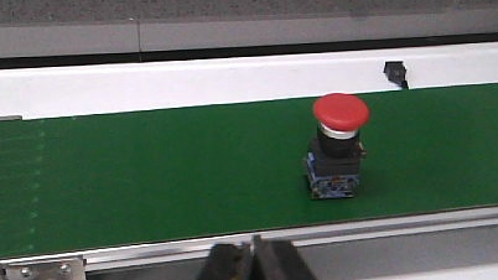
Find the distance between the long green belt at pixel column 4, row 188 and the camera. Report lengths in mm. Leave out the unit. 444
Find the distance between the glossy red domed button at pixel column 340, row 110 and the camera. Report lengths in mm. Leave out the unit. 422
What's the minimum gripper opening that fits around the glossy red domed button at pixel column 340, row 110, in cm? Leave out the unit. 3.8
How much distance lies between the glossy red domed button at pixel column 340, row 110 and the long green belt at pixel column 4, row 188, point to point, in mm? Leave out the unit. 249
